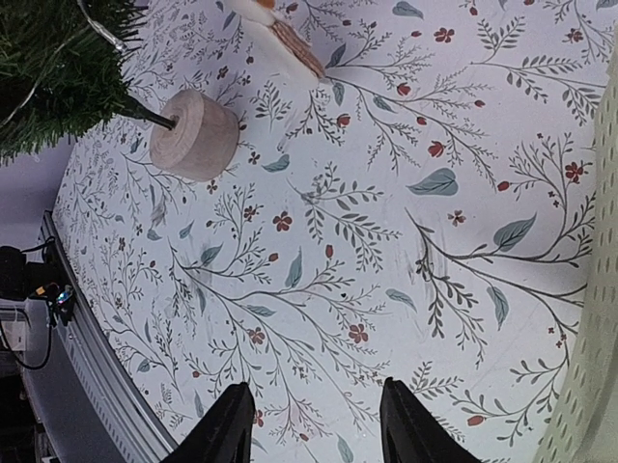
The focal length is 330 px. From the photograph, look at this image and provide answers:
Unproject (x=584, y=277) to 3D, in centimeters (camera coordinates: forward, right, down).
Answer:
(15.1, 16.7, 2.9)

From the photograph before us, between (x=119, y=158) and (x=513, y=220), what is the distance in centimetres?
48.4

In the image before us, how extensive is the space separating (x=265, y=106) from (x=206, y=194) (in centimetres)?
10.2

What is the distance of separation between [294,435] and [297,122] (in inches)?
10.24

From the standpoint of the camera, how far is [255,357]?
0.257 m

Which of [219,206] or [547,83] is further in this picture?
[219,206]

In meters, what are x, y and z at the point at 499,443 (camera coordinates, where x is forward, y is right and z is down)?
(0.158, 0.123, 0.139)

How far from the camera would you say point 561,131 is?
16.7 centimetres

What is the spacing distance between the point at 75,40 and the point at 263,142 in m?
0.181

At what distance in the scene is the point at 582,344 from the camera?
0.428ft

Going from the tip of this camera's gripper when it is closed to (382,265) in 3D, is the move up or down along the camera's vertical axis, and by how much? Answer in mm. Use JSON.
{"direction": "up", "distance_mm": 28}

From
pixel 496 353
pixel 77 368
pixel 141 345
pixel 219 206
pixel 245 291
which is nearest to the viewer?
pixel 496 353

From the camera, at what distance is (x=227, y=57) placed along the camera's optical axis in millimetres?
333

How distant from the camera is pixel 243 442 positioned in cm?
8.7

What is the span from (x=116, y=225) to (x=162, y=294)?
14.8 cm

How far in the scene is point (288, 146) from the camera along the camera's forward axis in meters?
0.271

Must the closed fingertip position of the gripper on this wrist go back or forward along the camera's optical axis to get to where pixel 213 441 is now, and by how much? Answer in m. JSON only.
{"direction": "back", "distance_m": 0.031}

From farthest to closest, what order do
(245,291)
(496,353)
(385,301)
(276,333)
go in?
(245,291) > (276,333) > (385,301) > (496,353)

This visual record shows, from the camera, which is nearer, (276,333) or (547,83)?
(547,83)

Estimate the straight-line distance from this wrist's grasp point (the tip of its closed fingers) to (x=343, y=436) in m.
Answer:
0.157

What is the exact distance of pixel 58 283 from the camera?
0.462 meters

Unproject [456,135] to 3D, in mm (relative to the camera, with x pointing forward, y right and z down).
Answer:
(204, 100, -64)

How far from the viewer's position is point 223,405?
3.02 inches

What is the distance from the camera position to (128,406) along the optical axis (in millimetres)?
342

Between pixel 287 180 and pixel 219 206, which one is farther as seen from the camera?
pixel 219 206

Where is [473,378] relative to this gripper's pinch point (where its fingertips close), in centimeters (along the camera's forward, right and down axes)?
(8.3, 10.2, 4.2)

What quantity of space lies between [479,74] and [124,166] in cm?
44.0
